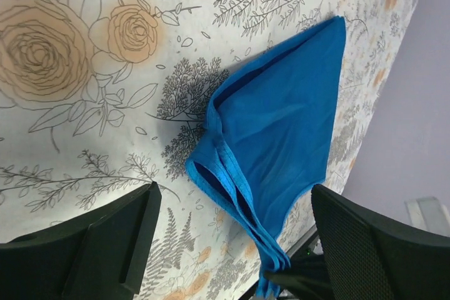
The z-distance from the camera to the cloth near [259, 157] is 26.7 cm.
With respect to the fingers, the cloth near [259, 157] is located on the right.
